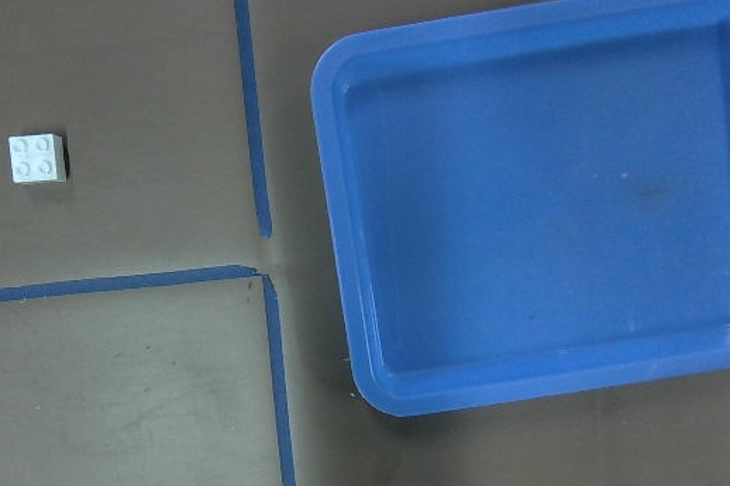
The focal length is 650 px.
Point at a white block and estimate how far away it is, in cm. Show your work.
Position in the image: (35, 155)
Endpoints: (11, 161), (62, 156)
Size in pixels = √((62 - 11)² + (161 - 156)²) = 51 px
Actual size ≈ 3.6 cm
Distance from the camera = focal length · actual size / size in pixels = 650 · 3.6 / 51 = 45.9 cm
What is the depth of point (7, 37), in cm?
47.4
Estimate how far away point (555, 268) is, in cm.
48.2
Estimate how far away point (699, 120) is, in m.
0.467
